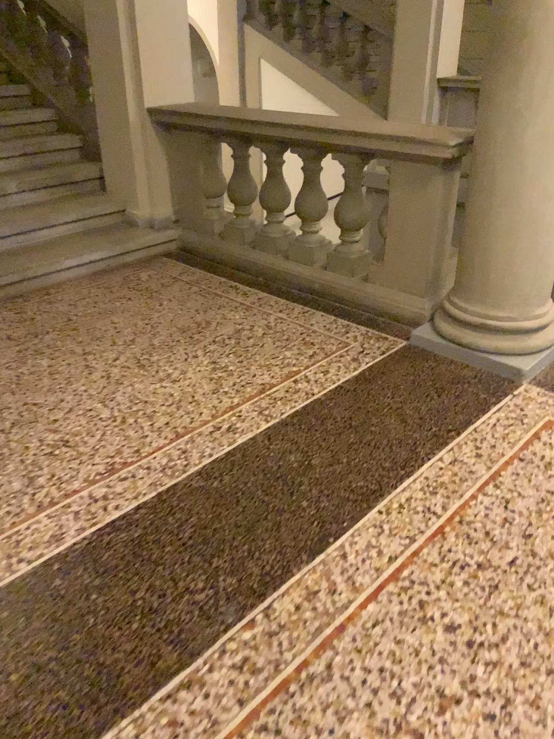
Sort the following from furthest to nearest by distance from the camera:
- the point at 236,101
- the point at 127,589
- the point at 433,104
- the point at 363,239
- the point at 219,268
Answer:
the point at 219,268 → the point at 236,101 → the point at 363,239 → the point at 433,104 → the point at 127,589

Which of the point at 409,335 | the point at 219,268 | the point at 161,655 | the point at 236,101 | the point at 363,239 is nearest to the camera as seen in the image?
the point at 161,655

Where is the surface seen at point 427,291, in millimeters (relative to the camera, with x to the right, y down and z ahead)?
(687, -317, 2797)

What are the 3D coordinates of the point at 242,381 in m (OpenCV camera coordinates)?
(-0.14, 0.08, 2.53)

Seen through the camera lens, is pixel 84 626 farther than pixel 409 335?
No

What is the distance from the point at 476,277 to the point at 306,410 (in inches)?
36.2

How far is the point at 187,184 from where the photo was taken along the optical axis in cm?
374

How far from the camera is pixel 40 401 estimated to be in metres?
2.40

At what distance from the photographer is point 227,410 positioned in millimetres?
2342

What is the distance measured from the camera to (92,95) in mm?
3900

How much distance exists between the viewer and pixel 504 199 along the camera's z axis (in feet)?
7.65

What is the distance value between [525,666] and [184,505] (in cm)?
100

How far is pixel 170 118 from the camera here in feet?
11.6

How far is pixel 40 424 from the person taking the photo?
2260 mm

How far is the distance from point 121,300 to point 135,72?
1.40 metres

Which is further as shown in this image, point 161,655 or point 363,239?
point 363,239

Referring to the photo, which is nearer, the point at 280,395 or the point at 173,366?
the point at 280,395

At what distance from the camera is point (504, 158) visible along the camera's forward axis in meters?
2.29

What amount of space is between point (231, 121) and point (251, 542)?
2401 mm

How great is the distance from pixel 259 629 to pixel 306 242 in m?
2.31

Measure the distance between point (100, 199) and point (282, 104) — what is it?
1449 mm

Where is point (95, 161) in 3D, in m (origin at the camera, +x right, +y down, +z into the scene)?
(-1.28, -1.42, 4.37)

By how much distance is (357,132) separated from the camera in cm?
273
